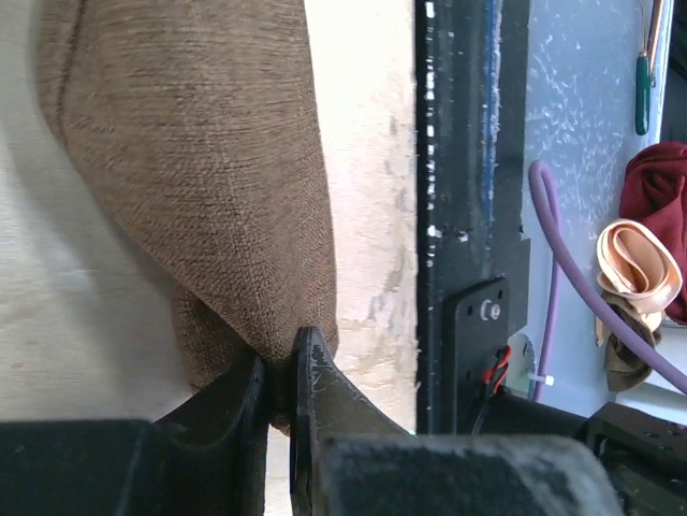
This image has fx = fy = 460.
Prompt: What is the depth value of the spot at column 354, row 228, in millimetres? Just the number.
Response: 205

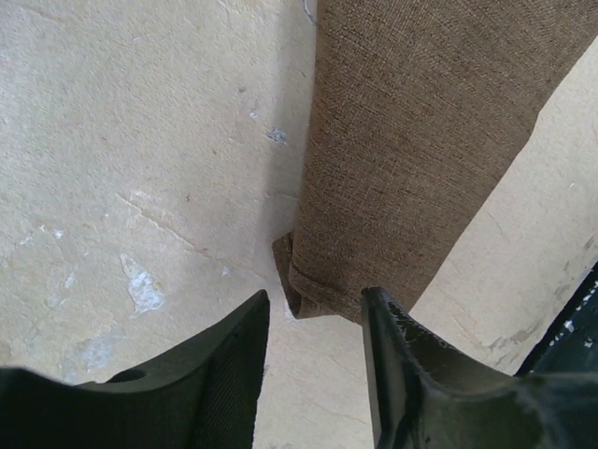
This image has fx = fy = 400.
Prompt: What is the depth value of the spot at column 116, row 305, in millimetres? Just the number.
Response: 179

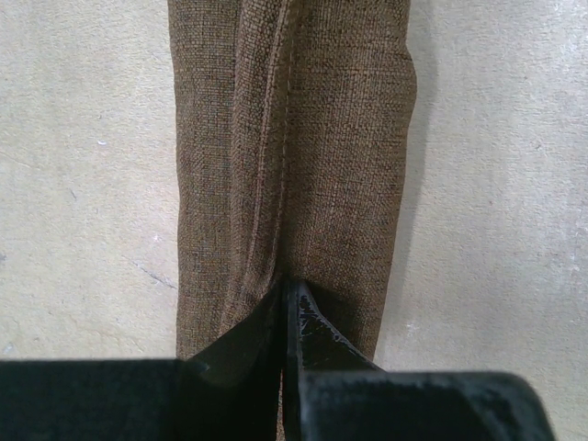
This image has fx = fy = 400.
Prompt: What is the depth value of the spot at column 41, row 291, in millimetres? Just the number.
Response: 199

